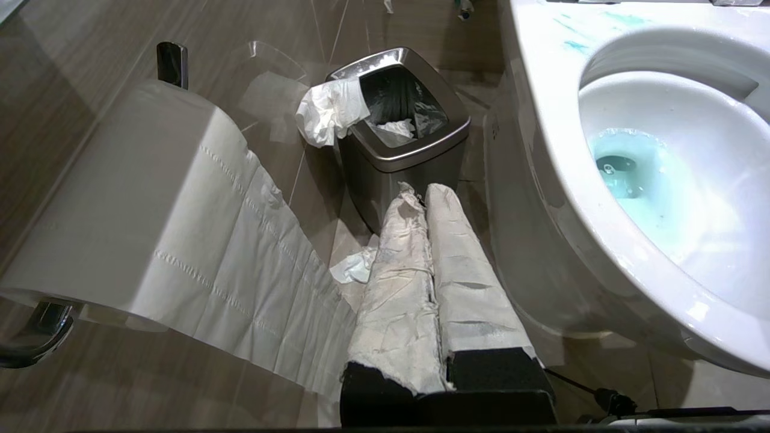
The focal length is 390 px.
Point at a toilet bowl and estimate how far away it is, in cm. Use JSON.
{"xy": [541, 150], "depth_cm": 43.3}
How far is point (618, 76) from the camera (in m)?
0.546
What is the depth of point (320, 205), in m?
0.724
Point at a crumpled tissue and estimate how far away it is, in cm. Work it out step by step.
Location: (327, 111)
Endpoints: (297, 124), (365, 101)
Size in pixels = √((365 - 297)² + (124 - 101)²) = 72 px
Actual size ≈ 10.7 cm
Distance from the camera = focal length · actual size / size in pixels = 390 · 10.7 / 72 = 58.0 cm
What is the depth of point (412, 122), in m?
0.756
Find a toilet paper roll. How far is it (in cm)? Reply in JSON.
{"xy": [120, 198], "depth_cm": 16.4}
